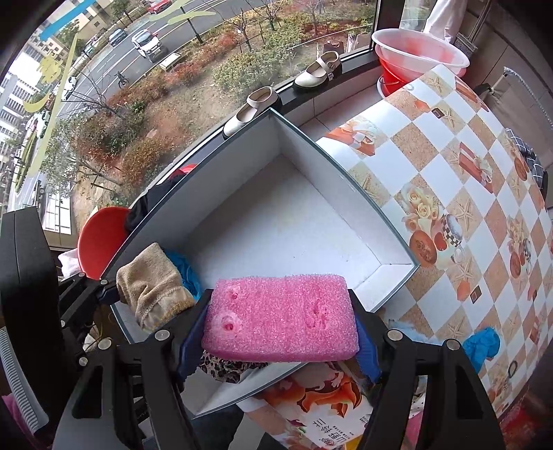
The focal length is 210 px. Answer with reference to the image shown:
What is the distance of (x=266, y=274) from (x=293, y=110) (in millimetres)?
740

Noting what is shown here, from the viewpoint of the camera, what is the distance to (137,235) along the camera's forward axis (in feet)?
0.65

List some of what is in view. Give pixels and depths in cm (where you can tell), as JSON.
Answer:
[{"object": "beige cloth", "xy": [151, 283], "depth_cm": 14.9}, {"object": "blue glove", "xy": [484, 342]}, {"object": "printed carton", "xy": [311, 397], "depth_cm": 17.8}, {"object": "checkered tablecloth", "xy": [449, 172], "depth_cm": 24.1}, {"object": "pink sponge", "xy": [280, 318], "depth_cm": 9.2}]

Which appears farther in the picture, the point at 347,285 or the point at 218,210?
the point at 218,210

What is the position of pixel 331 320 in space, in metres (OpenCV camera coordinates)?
(0.024, 0.037, 0.088)

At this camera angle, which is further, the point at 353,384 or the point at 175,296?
the point at 353,384

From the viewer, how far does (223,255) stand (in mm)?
275

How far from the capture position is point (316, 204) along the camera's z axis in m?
0.26

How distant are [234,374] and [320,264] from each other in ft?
0.54

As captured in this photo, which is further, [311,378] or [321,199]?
[321,199]

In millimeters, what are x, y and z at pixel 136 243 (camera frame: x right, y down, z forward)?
(-163, 7, 206)

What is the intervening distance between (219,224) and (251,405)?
0.27 metres

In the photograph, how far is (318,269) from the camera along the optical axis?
255 millimetres

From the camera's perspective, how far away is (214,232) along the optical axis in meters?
0.28

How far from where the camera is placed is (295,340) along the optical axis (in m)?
0.08

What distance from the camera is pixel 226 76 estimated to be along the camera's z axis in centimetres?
133.0

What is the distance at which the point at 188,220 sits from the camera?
10.16 inches

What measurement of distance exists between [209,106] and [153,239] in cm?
150.4
